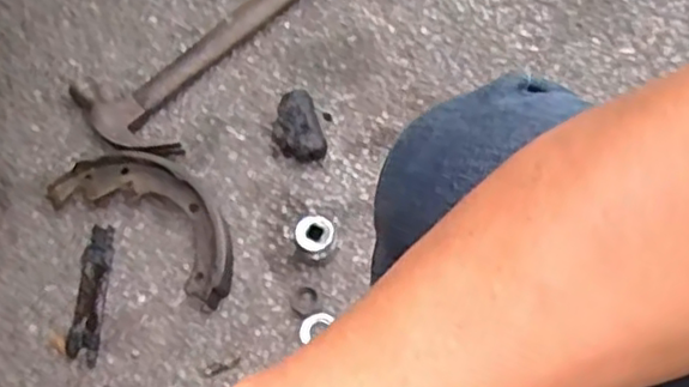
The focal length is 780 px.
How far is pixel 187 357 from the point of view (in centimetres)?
73.0

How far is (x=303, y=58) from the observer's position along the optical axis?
2.757ft

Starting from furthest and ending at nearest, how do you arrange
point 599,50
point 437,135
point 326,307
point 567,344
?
point 599,50
point 326,307
point 437,135
point 567,344

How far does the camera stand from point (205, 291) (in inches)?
28.18

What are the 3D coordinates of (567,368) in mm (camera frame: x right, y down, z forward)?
(64, 50, 224)

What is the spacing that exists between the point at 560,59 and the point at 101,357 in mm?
552

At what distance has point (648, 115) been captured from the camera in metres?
0.242

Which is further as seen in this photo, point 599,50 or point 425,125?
point 599,50

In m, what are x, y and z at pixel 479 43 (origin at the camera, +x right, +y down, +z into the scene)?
(0.146, -0.161, 0.839)

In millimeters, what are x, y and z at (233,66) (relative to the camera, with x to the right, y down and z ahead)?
(-120, -137, 841)

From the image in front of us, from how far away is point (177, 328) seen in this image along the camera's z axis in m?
0.741

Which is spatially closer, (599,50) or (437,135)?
(437,135)

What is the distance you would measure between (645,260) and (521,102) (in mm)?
107

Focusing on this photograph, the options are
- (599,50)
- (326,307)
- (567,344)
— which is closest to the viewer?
(567,344)

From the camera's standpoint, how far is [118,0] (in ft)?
2.873

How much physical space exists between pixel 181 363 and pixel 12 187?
0.260 meters

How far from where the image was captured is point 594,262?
0.737ft

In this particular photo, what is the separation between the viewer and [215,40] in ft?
2.694

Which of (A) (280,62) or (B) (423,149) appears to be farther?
(A) (280,62)

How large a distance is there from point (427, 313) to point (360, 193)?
0.552 meters

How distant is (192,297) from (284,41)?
0.297m

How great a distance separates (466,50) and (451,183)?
56.7 centimetres

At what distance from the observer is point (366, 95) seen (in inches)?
32.41
